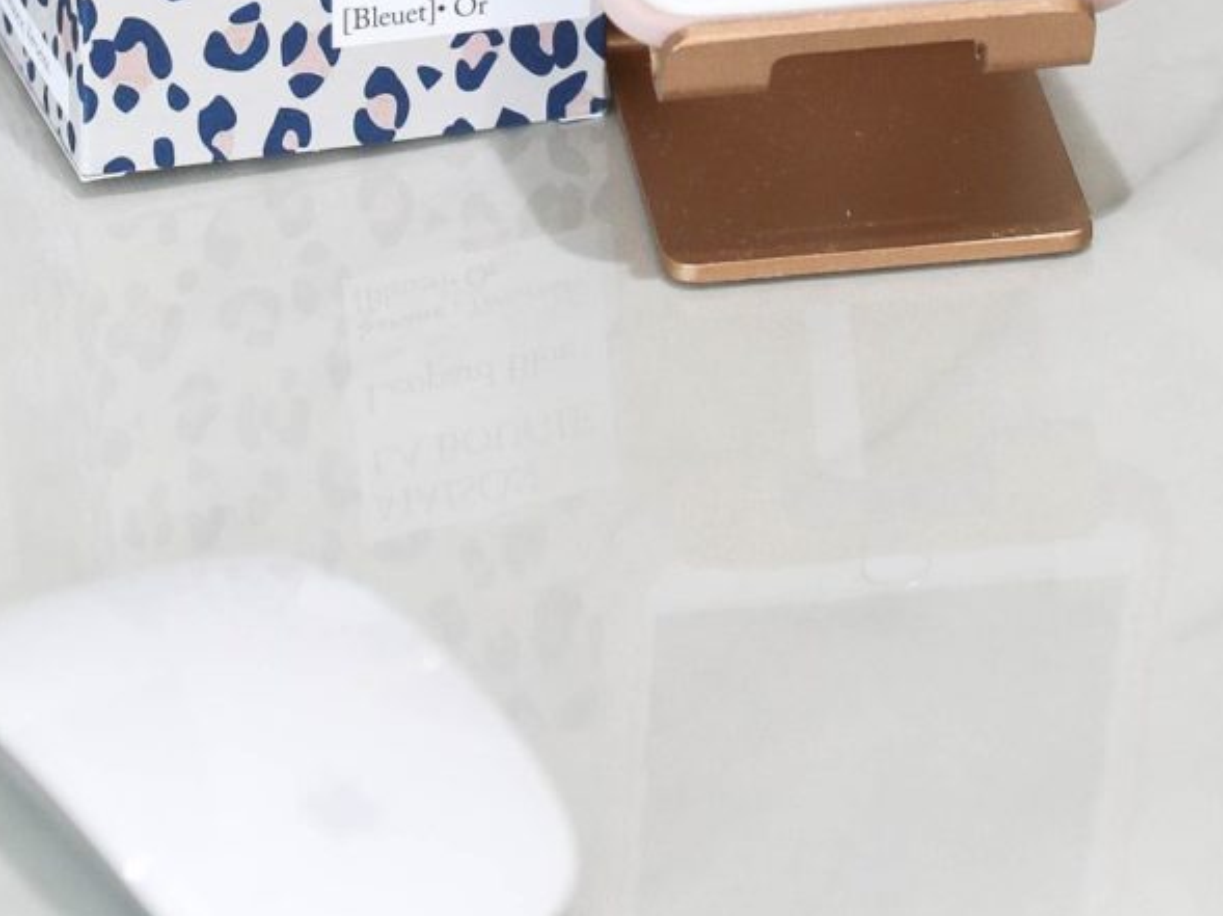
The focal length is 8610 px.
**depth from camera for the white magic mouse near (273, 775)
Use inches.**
Somewhere near 43.2 inches.

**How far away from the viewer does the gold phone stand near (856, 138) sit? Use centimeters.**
About 125.1 centimeters.

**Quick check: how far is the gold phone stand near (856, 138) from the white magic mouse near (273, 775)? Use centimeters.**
About 18.5 centimeters apart.

